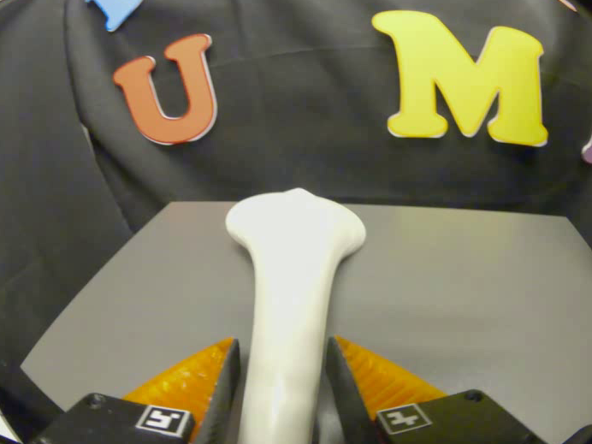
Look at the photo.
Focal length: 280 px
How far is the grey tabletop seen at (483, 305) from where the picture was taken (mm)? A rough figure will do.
149 mm

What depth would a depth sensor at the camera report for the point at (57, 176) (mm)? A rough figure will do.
525 mm

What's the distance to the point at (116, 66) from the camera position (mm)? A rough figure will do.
446 mm

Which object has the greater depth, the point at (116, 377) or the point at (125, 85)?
The point at (125, 85)

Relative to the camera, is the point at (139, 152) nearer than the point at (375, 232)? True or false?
False

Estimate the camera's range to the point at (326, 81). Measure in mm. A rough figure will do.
449 mm

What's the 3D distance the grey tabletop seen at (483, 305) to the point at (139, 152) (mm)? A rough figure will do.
748 mm

